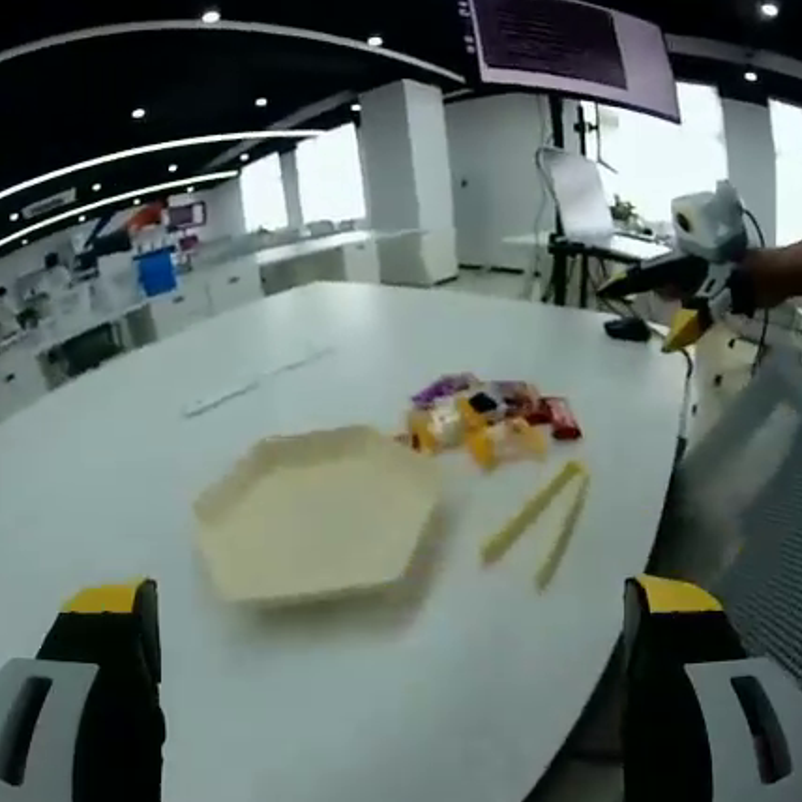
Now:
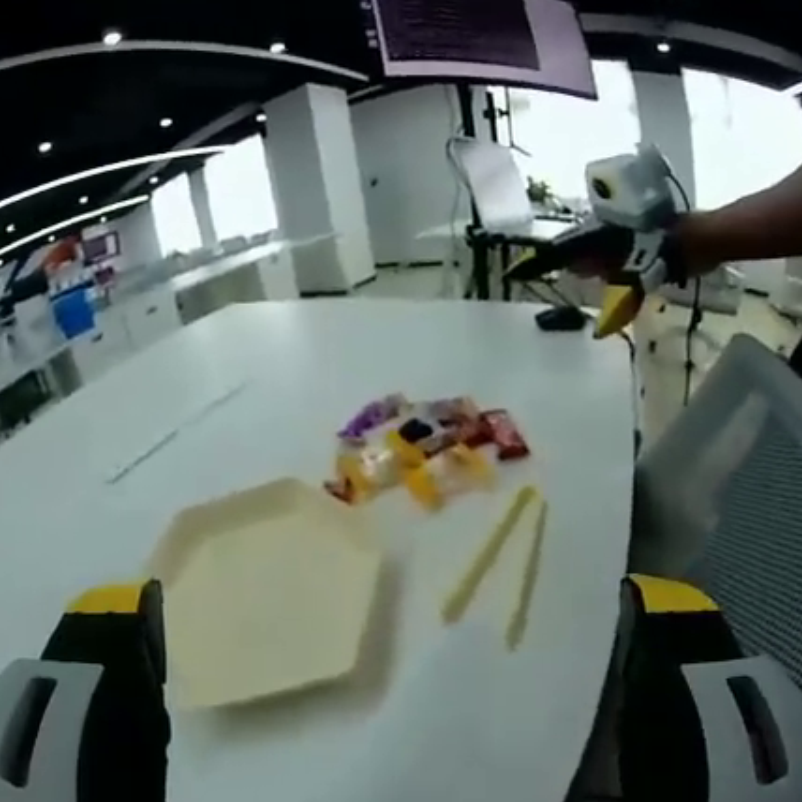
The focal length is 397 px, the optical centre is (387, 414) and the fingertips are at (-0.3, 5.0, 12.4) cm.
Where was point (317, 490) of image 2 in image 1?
[388, 438]
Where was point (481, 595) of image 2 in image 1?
[520, 545]
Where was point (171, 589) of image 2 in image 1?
[236, 510]
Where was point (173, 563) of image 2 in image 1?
[241, 488]
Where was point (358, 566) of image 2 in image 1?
[415, 503]
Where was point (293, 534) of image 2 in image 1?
[358, 474]
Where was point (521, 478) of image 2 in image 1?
[571, 455]
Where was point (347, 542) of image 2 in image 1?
[409, 481]
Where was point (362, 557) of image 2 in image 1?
[419, 496]
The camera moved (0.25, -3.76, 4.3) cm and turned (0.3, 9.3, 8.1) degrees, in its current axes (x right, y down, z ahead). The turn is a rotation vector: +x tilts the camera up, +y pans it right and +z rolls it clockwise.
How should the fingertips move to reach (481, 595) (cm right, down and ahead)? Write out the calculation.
In image 1: (520, 545)
Lens distortion: too large to triangulate
Estimated depth ≈ 25.4 cm
Right of the camera ≈ 6.7 cm
Down from the camera ≈ 12.8 cm
Offset = (right, down, depth) - fingertips = (6.7, 12.8, 25.4) - (-0.3, 5.0, 12.4) = (7.0, 7.8, 13.0) cm
Between the fingers? no
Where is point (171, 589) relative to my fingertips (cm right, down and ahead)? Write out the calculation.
In image 1: (236, 510)
Lens distortion: too large to triangulate
Estimated depth ≈ 27.7 cm
Right of the camera ≈ -18.4 cm
Down from the camera ≈ 14.9 cm
Offset = (right, down, depth) - fingertips = (-18.4, 14.9, 27.7) - (-0.3, 5.0, 12.4) = (-18.1, 9.9, 15.3) cm
Between the fingers? no
